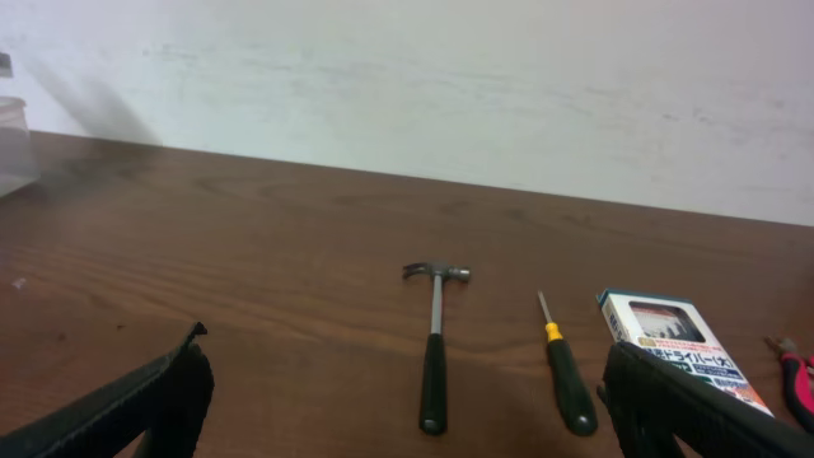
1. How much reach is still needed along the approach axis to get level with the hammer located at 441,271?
About 28.3 centimeters
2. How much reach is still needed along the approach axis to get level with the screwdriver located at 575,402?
About 13.5 centimeters
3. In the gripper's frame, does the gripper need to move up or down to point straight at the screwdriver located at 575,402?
Down
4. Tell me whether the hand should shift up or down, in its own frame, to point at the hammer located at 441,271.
Down
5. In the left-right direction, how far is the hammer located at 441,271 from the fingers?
Right by 3.6 centimeters
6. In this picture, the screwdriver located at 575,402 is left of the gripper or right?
Right
